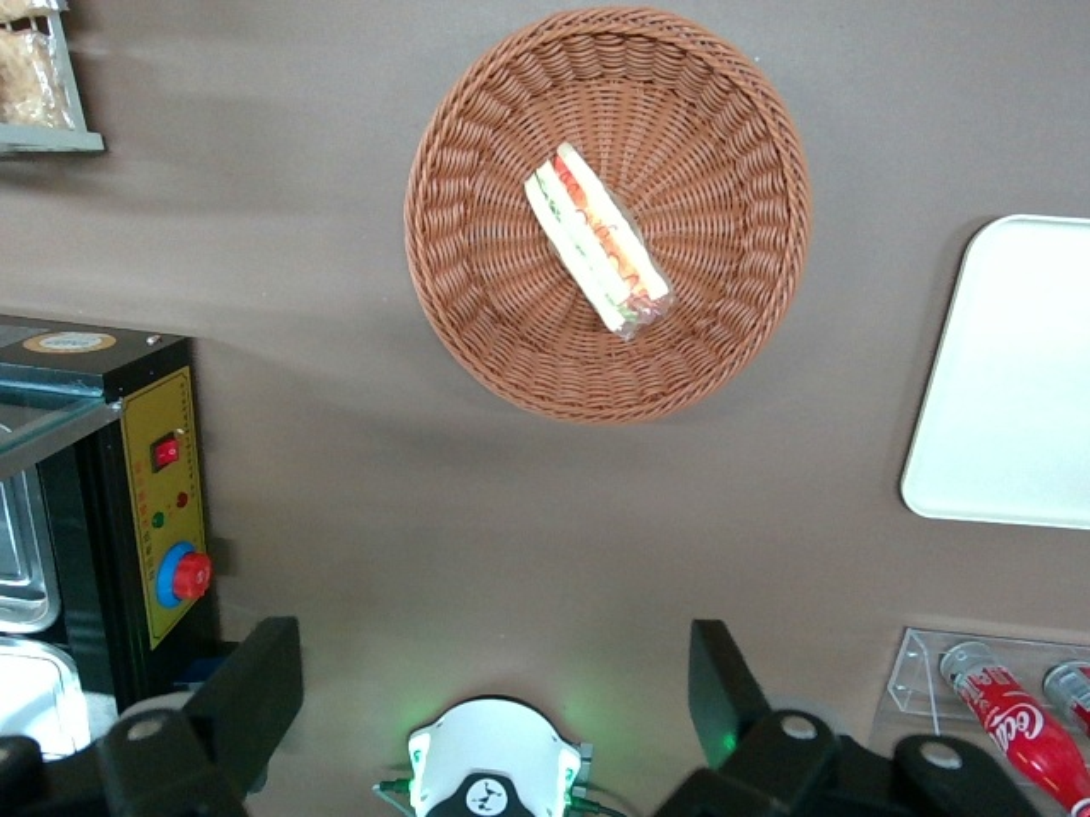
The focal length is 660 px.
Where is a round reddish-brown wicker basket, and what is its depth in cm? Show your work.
Position in the image: (460, 324)
Opposite edges: (404, 215), (809, 215)
Size in pixels = 809 - 404 = 405 px
Physical size ≈ 29.1 cm
Depth = focal length × physical size / size in pixels = 660 × 29.1 / 405 = 47.4 cm
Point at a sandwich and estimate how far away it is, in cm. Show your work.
Position in the image: (593, 237)
Opposite edges: (564, 263), (627, 220)
Size in pixels = √((627 - 564)² + (263 - 220)²) = 76 px
Physical size ≈ 5.1 cm
Depth = focal length × physical size / size in pixels = 660 × 5.1 / 76 = 44.3 cm
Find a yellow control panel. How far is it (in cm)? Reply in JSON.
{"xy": [162, 513], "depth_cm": 54.9}
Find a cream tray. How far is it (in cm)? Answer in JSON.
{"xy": [1022, 373], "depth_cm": 55.4}
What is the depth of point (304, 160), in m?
0.520
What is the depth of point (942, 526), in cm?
61.0
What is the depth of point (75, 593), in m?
0.516
